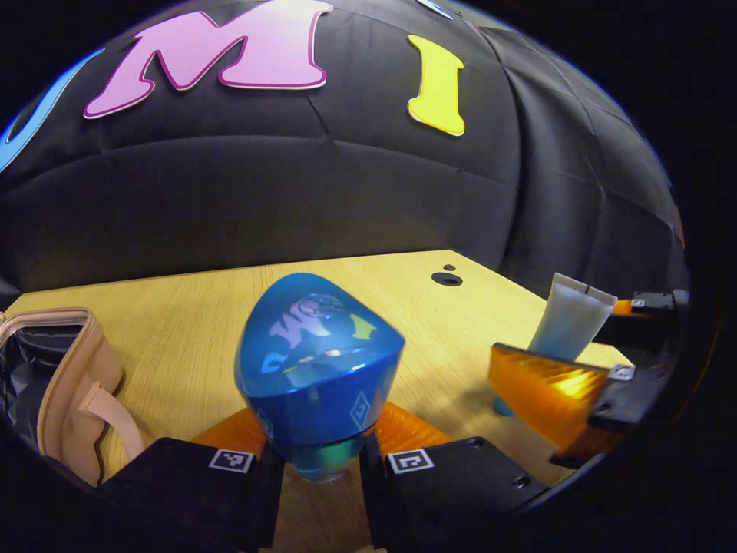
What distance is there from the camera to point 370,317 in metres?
0.072

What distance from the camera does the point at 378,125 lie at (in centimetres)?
32.7

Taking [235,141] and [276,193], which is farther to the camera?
[276,193]

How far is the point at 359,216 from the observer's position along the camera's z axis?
1.372 feet

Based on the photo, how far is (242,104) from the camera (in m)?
0.218

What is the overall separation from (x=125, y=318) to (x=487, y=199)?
75.7 cm

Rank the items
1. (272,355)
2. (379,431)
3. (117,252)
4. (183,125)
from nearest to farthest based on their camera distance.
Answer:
(272,355)
(379,431)
(183,125)
(117,252)

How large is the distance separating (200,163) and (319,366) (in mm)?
345

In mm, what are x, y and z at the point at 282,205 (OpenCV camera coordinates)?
(-127, -125, 344)

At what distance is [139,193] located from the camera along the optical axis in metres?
0.212

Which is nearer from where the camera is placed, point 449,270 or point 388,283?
point 388,283

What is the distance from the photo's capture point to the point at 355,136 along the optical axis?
322mm

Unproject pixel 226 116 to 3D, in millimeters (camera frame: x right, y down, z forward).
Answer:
(-172, -247, 218)

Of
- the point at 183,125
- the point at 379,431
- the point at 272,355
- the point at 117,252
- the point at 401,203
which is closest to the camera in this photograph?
the point at 272,355

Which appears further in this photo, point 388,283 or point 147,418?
point 388,283

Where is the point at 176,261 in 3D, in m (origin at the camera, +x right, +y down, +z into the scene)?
(-0.302, -0.030, 0.305)

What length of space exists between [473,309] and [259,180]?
0.369 meters

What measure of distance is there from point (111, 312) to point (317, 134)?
1.406 feet

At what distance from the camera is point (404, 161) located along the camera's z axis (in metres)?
0.386

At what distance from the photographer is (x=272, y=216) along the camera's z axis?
347 millimetres

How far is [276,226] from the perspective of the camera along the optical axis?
361 mm

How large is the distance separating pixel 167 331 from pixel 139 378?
84 millimetres

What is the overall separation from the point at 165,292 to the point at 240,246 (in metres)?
0.149
